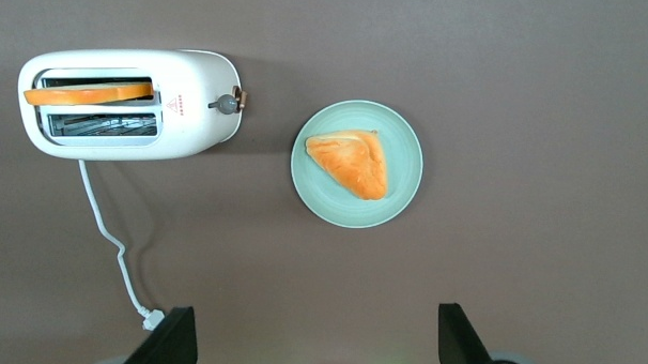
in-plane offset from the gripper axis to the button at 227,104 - 14 cm left, then 7 cm up
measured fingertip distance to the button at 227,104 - 38 cm
